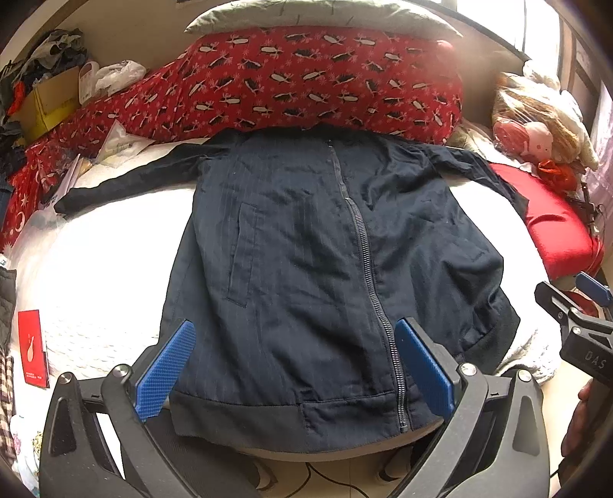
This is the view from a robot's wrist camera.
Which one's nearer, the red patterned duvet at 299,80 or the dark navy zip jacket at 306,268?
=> The dark navy zip jacket.
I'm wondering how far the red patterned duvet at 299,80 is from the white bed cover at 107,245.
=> Roughly 53.2 centimeters.
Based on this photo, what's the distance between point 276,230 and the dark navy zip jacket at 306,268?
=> Roughly 6.2 centimeters.
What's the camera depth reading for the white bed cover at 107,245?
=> Roughly 29.0 centimeters.
